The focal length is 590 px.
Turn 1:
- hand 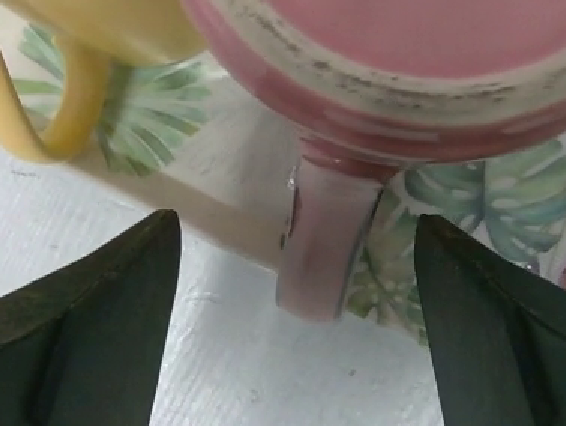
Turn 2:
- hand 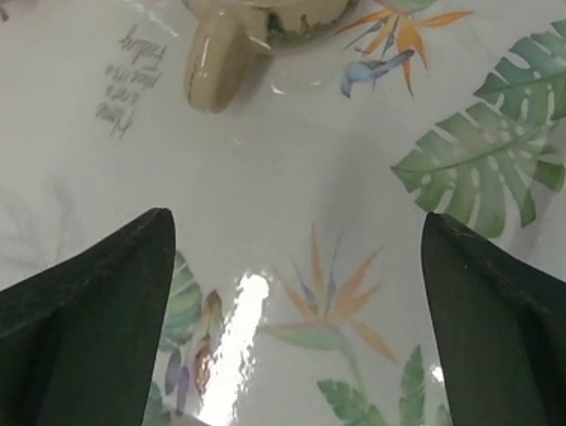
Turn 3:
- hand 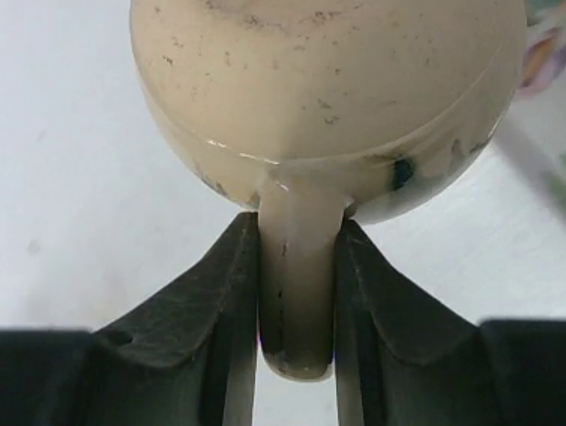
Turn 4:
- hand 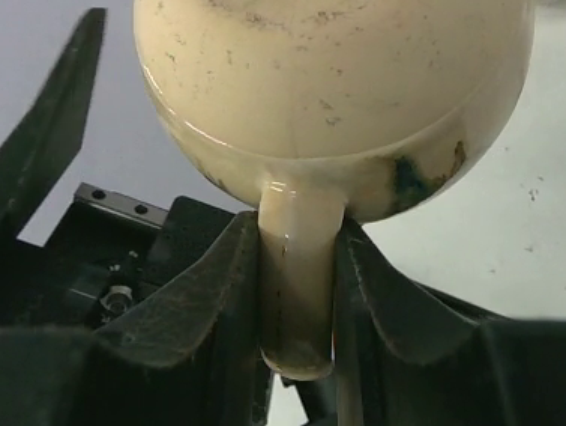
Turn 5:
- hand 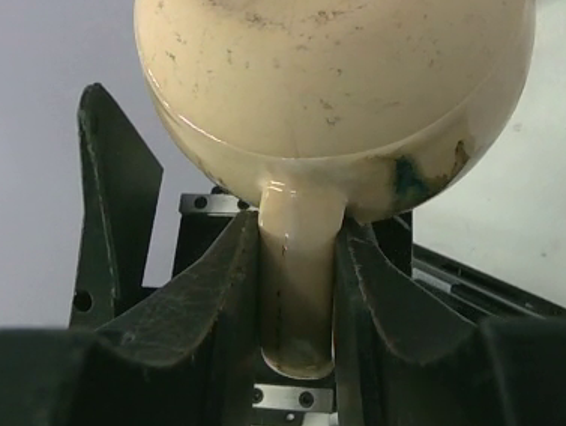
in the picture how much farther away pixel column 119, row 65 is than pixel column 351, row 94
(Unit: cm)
54.6
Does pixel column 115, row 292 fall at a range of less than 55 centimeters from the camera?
yep
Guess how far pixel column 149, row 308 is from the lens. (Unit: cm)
8.8
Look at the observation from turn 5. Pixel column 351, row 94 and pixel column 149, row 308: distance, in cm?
5.3
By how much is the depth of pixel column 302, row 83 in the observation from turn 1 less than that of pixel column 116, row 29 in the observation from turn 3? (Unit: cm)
30.8
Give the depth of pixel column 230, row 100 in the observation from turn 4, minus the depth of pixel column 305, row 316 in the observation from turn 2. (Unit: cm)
-18.8
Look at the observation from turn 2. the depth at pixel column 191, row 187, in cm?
31.4
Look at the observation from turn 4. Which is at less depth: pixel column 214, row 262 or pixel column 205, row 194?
pixel column 214, row 262
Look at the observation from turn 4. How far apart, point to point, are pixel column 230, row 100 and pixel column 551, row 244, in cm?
39.0
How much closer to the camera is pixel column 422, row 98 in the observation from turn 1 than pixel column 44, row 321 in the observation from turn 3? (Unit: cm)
45.4
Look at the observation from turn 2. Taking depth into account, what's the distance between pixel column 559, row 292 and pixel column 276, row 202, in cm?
22.2
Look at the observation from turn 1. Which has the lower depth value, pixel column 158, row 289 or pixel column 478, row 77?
pixel column 478, row 77
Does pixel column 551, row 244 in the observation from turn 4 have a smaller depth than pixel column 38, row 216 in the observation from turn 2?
nope
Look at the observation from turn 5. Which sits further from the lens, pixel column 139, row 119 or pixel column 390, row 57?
pixel column 139, row 119
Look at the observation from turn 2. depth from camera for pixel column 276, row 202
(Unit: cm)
30.8
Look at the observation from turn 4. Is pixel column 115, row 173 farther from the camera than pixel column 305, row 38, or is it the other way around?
pixel column 115, row 173
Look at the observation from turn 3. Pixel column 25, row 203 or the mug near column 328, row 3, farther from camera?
pixel column 25, row 203
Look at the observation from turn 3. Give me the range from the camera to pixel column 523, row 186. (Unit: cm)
26.4
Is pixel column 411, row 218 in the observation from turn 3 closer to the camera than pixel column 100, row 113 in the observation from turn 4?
yep
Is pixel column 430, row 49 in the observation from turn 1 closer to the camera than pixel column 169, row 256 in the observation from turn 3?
yep
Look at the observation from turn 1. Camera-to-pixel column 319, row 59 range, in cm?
7.8
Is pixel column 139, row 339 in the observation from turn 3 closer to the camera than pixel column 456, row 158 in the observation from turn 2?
yep
